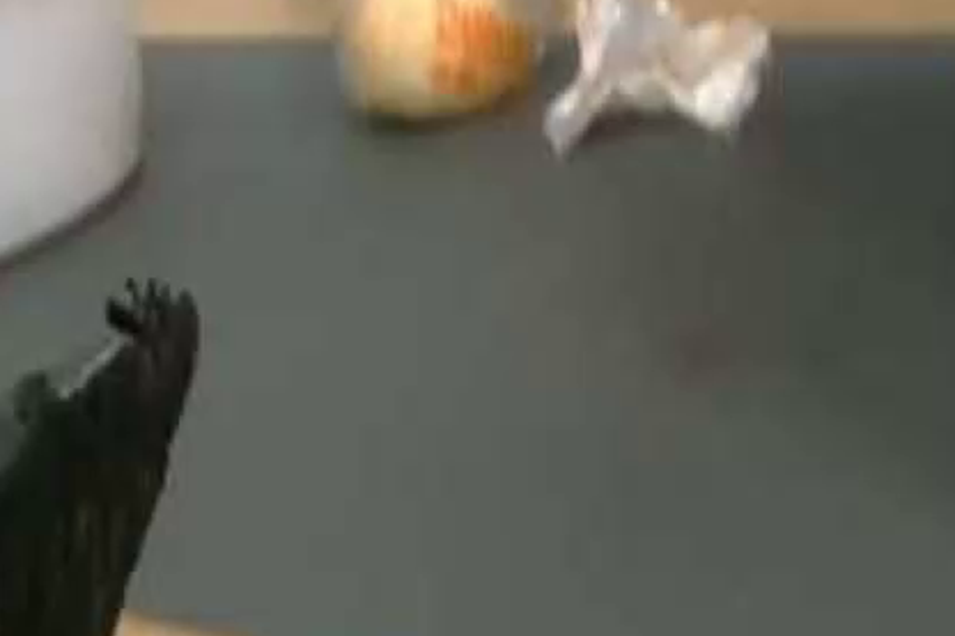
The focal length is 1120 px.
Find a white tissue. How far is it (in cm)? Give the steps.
Position in the image: (653, 60)
Edges: (579, 60), (750, 106)
Size in pixels = sqrt((750 - 579)^2 + (106 - 60)^2) = 177 px
Actual size ≈ 6.8 cm
Distance from the camera = focal length * actual size / size in pixels = 1120 * 6.8 / 177 = 43.0 cm
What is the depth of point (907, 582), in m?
0.23
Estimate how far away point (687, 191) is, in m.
0.39
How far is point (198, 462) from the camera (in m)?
0.29
